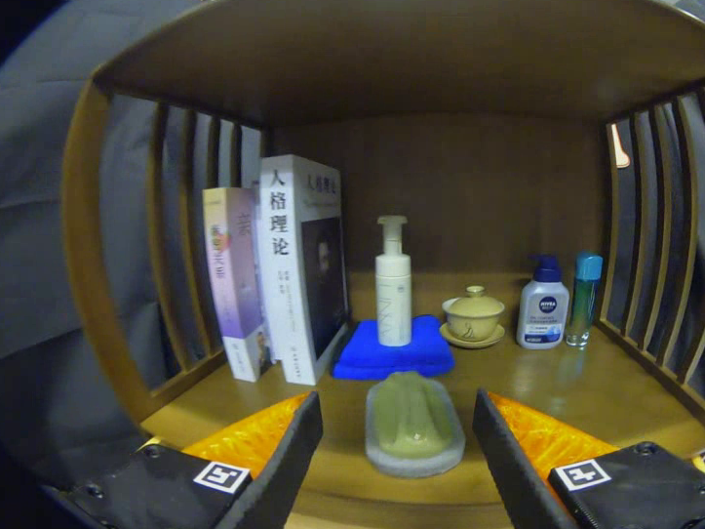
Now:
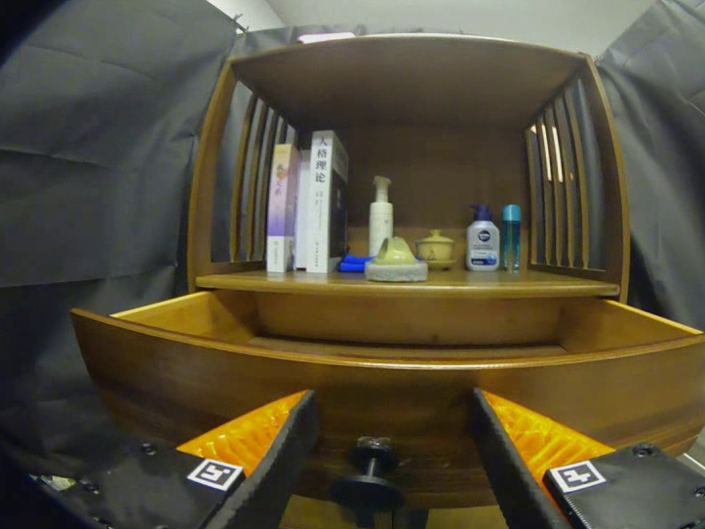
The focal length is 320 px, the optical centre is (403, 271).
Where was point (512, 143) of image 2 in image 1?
[592, 145]
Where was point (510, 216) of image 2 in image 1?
[586, 273]
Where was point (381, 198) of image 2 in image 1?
[392, 249]
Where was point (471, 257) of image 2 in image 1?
[525, 332]
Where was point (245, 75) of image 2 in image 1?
[129, 82]
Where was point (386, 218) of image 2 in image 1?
[400, 282]
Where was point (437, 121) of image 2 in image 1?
[479, 108]
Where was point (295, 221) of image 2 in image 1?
[259, 308]
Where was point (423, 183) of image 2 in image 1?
[460, 210]
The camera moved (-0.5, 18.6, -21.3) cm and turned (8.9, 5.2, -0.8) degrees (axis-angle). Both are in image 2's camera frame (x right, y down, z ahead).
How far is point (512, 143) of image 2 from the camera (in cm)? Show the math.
Match in image 1: (592, 145)
Lens distortion: too large to triangulate
Depth by eye ≈ 65.3 cm
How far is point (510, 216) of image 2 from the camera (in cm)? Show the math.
Match in image 1: (586, 273)
Lens distortion: too large to triangulate
Depth by eye ≈ 57.7 cm
